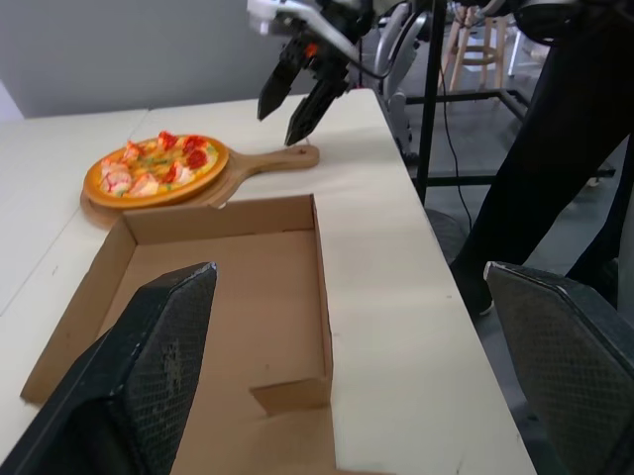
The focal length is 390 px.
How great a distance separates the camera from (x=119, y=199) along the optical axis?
1.374 ft

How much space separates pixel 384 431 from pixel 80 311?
9.44 inches

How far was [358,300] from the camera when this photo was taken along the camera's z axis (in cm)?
31.9

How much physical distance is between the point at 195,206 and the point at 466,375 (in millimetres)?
274

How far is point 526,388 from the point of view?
0.08 metres

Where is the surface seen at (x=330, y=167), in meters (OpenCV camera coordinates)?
(0.014, -0.088, 0.485)

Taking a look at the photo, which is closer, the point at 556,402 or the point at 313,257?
the point at 556,402

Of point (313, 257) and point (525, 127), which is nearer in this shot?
point (313, 257)

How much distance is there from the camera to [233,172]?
0.48 meters

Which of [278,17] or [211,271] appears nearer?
[211,271]

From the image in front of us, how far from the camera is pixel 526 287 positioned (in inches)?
3.29

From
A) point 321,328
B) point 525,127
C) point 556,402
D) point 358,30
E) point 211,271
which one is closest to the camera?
point 556,402

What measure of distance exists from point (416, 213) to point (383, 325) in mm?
147

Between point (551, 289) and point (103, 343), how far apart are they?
0.269ft

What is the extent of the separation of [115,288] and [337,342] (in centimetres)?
20.5

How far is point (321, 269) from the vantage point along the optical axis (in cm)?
31.0

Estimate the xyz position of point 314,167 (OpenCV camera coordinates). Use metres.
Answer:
(-0.006, -0.088, 0.488)

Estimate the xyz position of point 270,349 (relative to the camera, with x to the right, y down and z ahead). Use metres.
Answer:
(-0.035, 0.083, 0.286)

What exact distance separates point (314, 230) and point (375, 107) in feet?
1.05

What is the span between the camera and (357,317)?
0.31 metres

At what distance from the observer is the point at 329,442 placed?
23.4 cm

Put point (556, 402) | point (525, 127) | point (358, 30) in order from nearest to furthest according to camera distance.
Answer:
point (556, 402)
point (358, 30)
point (525, 127)

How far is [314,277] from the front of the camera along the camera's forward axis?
0.34 m
